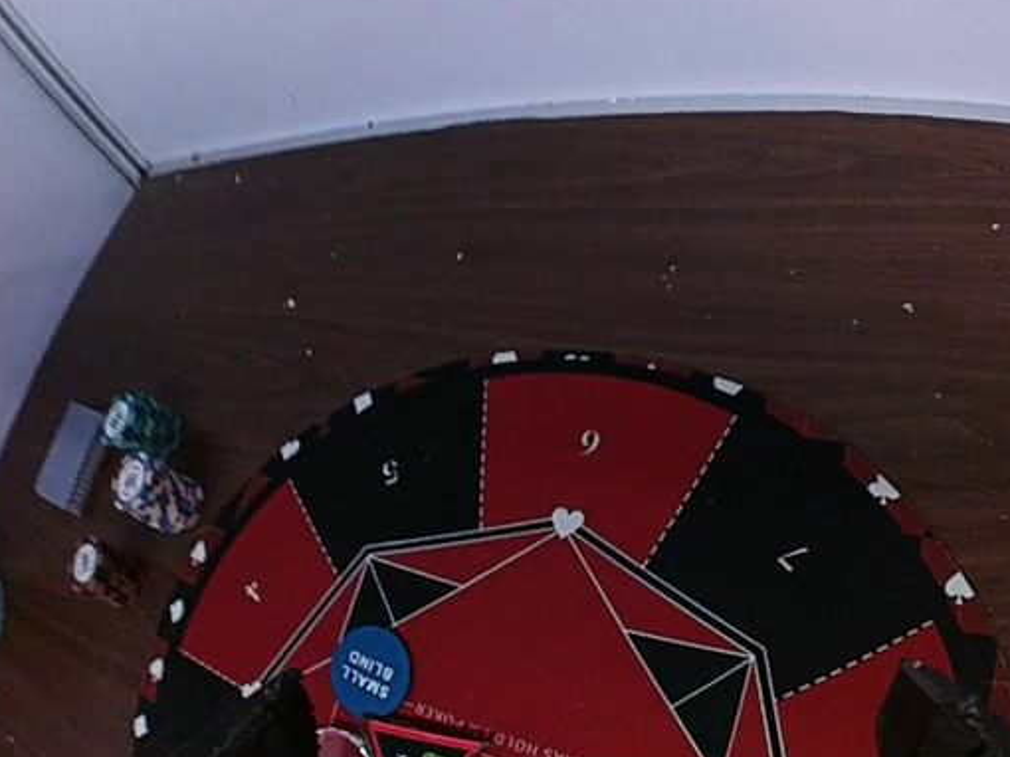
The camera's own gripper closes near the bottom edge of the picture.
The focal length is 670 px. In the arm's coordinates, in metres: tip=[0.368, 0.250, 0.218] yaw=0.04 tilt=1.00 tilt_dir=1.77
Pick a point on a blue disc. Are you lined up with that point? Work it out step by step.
Blue disc: at (371, 658)
Going straight down, the gripper lands at: (718, 732)
Offset right in the picture ~ -0.172 m
Offset up in the picture ~ 0.036 m
Picture right, in the arm's axes = (cos(yaw), sin(yaw)) = (cos(0.04), sin(0.04)) = (0.999, 0.040)
Picture up, in the arm's axes = (-sin(yaw), cos(yaw)) = (-0.040, 0.999)
Move = offset right * picture right + offset up * picture up = -0.172 * (0.999, 0.040) + 0.036 * (-0.040, 0.999) = (-0.173, 0.029) m
New position = tip + move = (0.368, 0.250) + (-0.173, 0.029) = (0.195, 0.279) m
Length of the move = sqrt((-0.173)**2 + 0.029**2) = 0.175 m
Lined up (within 0.02 m)? 0.175 >= 0.02, so no
